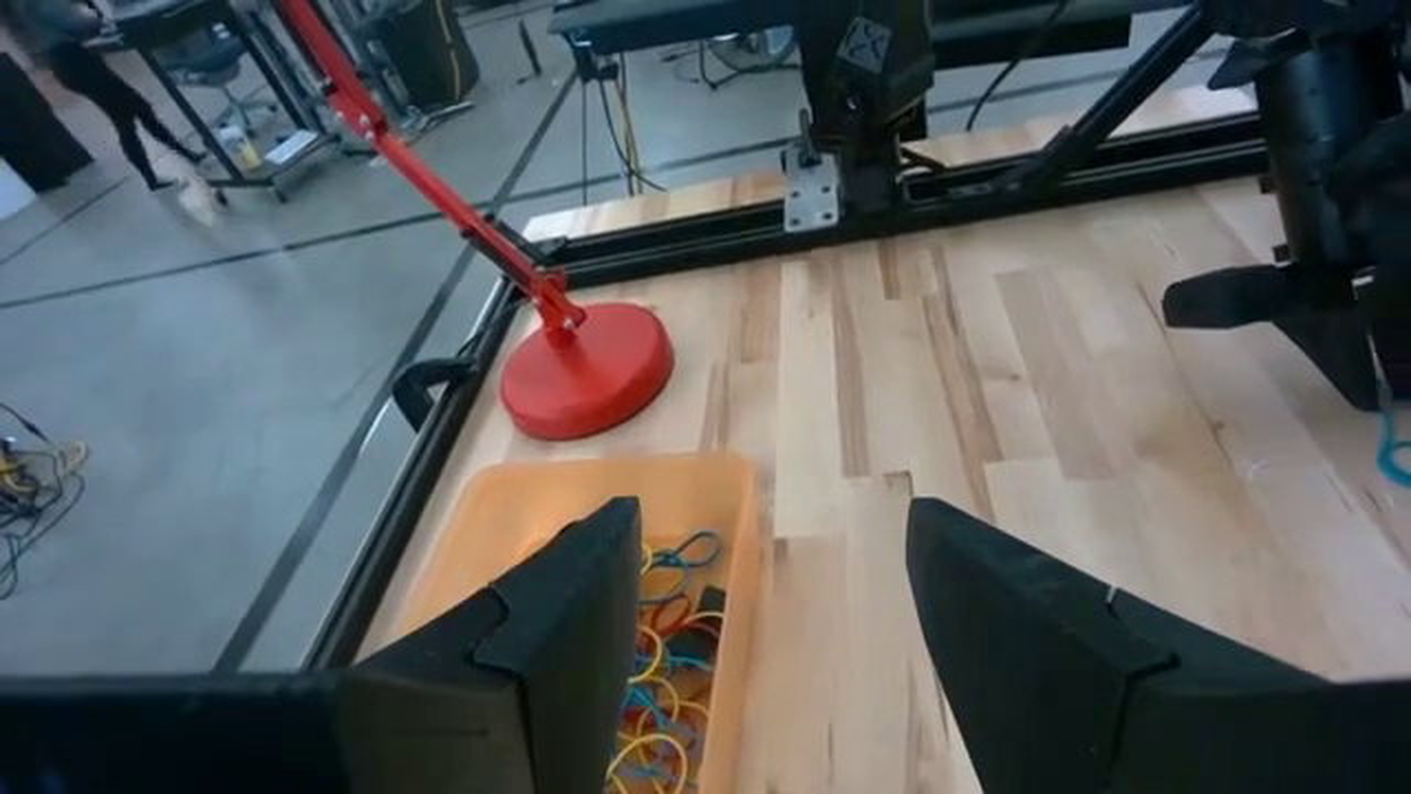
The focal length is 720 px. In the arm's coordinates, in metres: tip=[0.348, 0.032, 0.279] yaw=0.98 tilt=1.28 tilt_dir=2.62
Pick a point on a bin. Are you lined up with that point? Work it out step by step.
Bin: at (490, 530)
Going straight down, the gripper lands: below the image
Gap right in the image: about -0.214 m
Gap up in the image: about 0.247 m
Image right, in the arm's axes = (cos(yaw), sin(yaw)) = (cos(0.98), sin(0.98)) = (0.557, 0.830)
Image up, in the arm's axes = (-sin(yaw), cos(yaw)) = (-0.830, 0.557)
Move = gap right * image right + gap up * image up = -0.214 * (0.557, 0.830) + 0.247 * (-0.830, 0.557) = (-0.324, -0.040) m
Target = tip + move = (0.348, 0.032) + (-0.324, -0.040) = (0.024, -0.008) m
Distance to move = sqrt((-0.324)^2 + (-0.040)^2) = 0.326 m
Lined up (within 0.02 m)? 0.326 >= 0.02, so no
